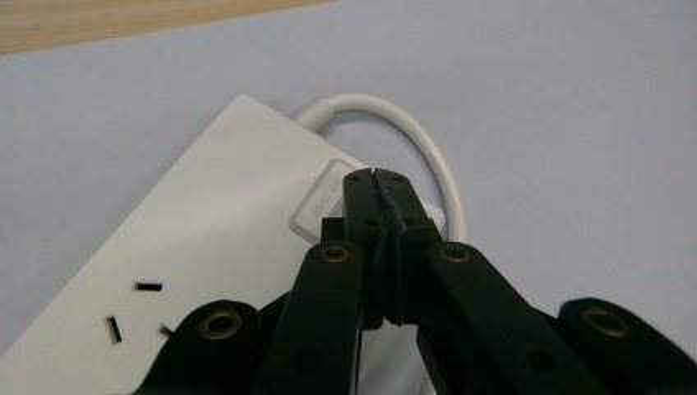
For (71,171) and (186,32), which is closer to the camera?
(71,171)

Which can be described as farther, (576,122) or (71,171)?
(576,122)

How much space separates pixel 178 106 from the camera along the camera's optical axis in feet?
0.49

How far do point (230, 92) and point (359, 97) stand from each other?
0.06m

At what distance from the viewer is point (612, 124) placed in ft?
0.54

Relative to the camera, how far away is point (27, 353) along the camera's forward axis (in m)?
0.09

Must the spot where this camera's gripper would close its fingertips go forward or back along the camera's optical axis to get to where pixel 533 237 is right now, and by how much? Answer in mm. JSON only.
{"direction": "forward", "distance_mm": 29}

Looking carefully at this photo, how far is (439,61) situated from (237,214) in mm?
117

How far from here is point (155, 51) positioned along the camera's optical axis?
158mm

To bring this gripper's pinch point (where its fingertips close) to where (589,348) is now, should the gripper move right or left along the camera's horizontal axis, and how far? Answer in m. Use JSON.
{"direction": "right", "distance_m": 0.028}

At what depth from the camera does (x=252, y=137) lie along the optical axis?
121 millimetres

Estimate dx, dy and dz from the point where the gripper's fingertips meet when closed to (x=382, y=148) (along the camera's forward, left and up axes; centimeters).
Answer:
(3.5, -0.4, 2.2)

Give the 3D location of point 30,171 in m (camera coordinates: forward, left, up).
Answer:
(0.135, 0.121, 0.010)

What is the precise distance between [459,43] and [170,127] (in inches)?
5.39

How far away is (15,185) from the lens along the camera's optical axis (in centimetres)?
13.3

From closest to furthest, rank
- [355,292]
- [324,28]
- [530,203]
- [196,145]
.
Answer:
[355,292] → [196,145] → [530,203] → [324,28]

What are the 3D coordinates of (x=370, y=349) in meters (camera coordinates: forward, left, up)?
(0.120, -0.007, -0.051)

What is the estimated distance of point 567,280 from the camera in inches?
5.37

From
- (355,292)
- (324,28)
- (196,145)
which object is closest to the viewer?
(355,292)

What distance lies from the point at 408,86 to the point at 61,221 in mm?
147

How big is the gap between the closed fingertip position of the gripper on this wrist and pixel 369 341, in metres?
0.05

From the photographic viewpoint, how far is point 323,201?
113 millimetres

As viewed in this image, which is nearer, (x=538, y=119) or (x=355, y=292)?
(x=355, y=292)

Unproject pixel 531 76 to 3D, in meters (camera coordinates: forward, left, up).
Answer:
(0.169, -0.087, 0.058)

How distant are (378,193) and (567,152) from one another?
107 millimetres

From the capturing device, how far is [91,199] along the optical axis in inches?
5.24

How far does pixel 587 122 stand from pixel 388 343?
135 mm
